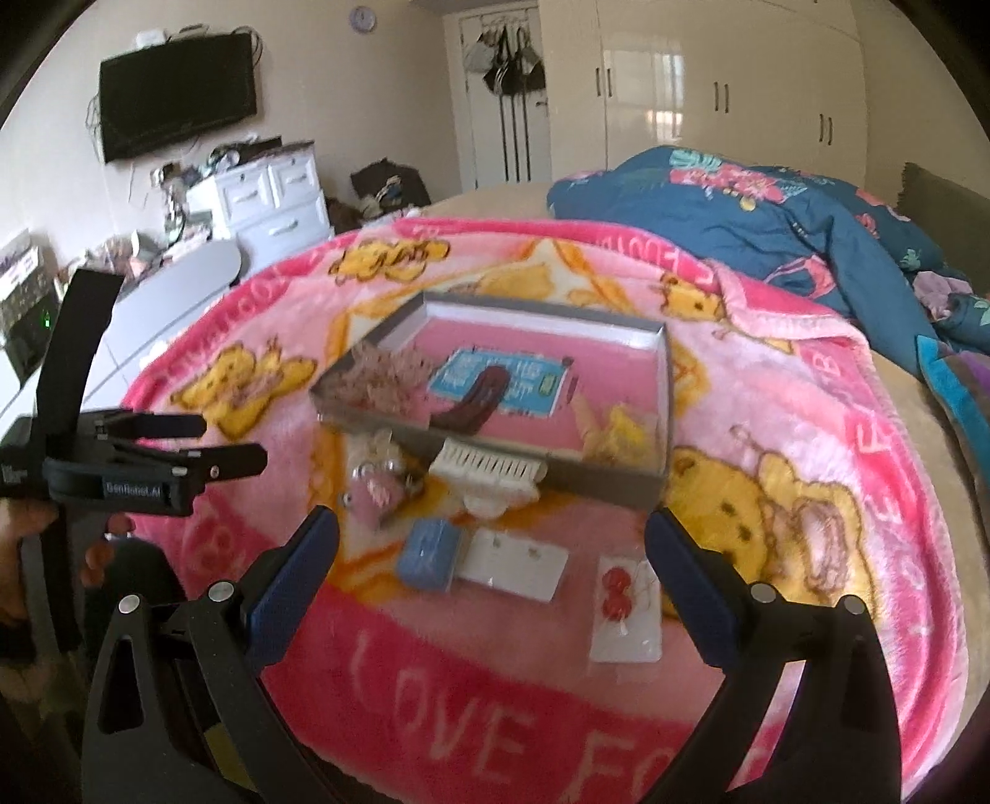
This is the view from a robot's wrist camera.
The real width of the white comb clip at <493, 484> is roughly 0.049 m.
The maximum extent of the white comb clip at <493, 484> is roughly 0.075 m.
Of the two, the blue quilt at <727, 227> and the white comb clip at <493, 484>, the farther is the blue quilt.
